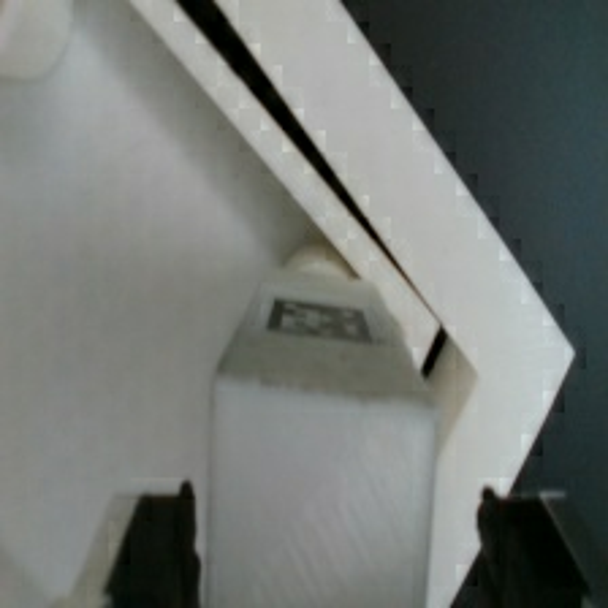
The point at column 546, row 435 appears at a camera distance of 0.152 m.
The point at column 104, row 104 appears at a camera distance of 0.141 m.
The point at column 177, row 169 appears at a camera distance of 0.142 m.
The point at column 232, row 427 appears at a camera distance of 0.060 m.
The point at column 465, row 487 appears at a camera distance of 0.124 m.
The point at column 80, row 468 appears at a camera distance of 0.153 m.
